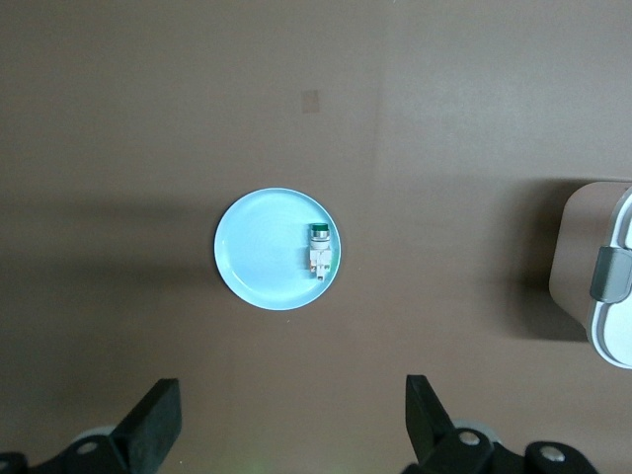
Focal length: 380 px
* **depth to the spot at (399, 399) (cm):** 64.0
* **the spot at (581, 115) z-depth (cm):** 53.9
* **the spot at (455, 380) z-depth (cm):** 63.3
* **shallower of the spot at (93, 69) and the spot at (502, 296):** spot at (93, 69)
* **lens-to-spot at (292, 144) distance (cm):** 54.4
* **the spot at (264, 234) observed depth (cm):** 57.0
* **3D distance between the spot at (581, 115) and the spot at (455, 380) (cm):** 44.6
